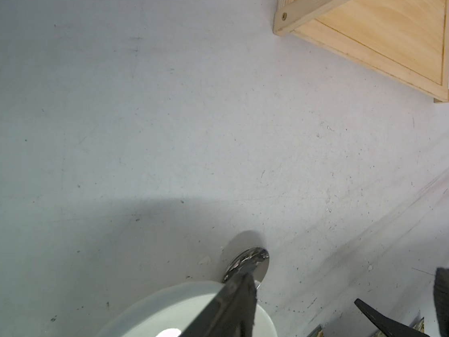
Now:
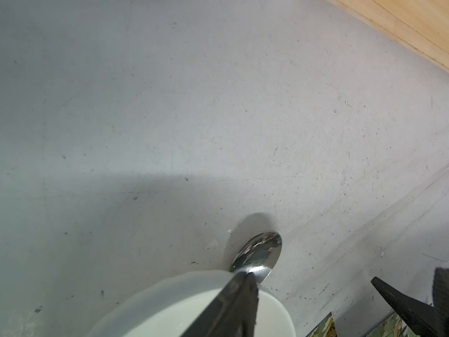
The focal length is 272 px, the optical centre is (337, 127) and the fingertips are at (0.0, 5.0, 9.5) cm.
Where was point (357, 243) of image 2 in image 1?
[344, 258]
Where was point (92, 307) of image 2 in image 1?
[98, 316]
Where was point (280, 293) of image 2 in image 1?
[269, 306]
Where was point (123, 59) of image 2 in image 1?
[128, 102]
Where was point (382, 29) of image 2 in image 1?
[358, 60]
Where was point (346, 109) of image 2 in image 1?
[328, 133]
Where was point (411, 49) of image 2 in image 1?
[388, 76]
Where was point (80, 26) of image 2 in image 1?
[93, 77]
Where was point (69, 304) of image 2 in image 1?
[79, 314]
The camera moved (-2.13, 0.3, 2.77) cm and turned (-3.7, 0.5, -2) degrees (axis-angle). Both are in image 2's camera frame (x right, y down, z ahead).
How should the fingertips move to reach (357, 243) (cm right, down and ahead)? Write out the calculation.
Match in image 1: (344, 258)
Lens distortion: small
With the camera's turn undone = (344, 258) rotated by (3.7, -0.5, 2) degrees = (337, 237)
Parallax in x = 337 - 357 = -20 px
Pixels from centre = 337 - 337 = 0 px
Depth = (focal length · move right - pixels from centre · move ahead) / parallax = (272 · (-2.13) - 0 · 2.77) / (-20) = (-579.36 - 0) / (-20) = -579.36 / (-20) = 29.0 cm
Right of the camera ≈ 2.2 cm
Down from the camera ≈ 11.6 cm
Offset = (right, down, depth) - fingertips = (2.2, 11.6, 29.0) - (0.0, 5.0, 9.5) = (2.2, 6.6, 19.5) cm
Between the fingers? no
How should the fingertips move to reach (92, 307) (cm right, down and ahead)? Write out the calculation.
Match in image 1: (98, 316)
Lens distortion: small
With the camera's turn undone = (98, 316) rotated by (3.7, -0.5, 2) degrees = (98, 284)
Parallax in y = 284 - 307 = -23 px
Pixels from centre = 284 - 127 = 157 px
Depth = (focal length · move down - pixels from centre · move ahead) / parallax = (272 · 0.3 - 157 · 2.77) / (-23) = (81.6 - 434.89) / (-23) = -353.29 / (-23) = 15.4 cm
Right of the camera ≈ -14.0 cm
Down from the camera ≈ 9.6 cm
Offset = (right, down, depth) - fingertips = (-14.0, 9.6, 15.4) - (0.0, 5.0, 9.5) = (-14.0, 4.6, 5.9) cm
Between the fingers? no
